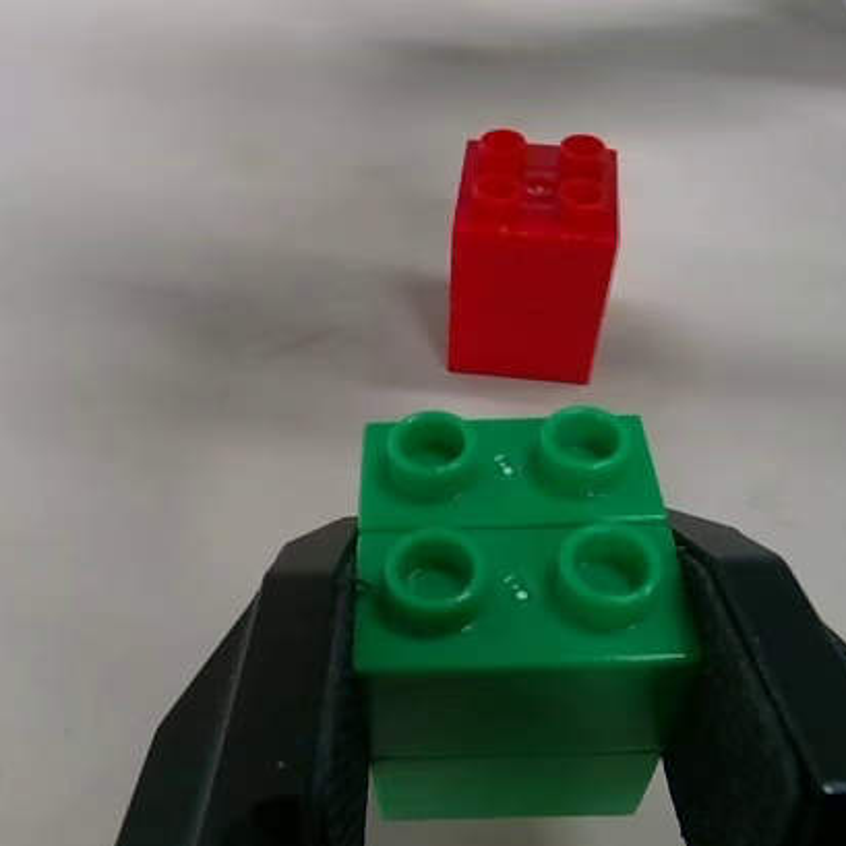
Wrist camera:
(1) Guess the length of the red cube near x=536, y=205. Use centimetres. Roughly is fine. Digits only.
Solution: 5
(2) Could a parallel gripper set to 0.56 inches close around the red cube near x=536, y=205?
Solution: no
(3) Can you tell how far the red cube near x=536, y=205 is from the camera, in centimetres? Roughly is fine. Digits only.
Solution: 16
